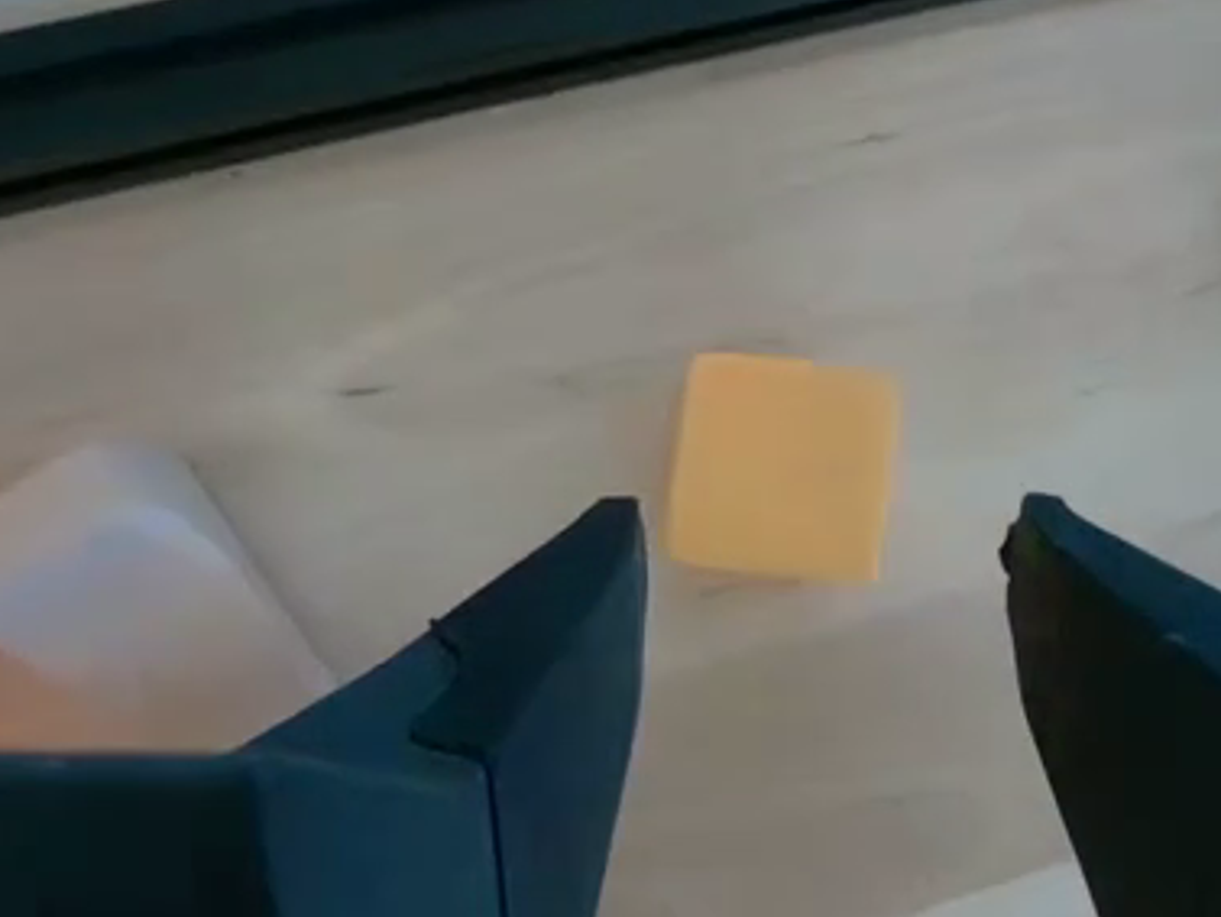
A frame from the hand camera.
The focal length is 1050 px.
<question>What distance is the small orange block from the camera at (inches)?</question>
<answer>5.8 inches, roughly.</answer>
<question>Would the small orange block make it through a 0.6 inches-wide passage? Write 1 for yes and 0 for no.</question>
<answer>0</answer>
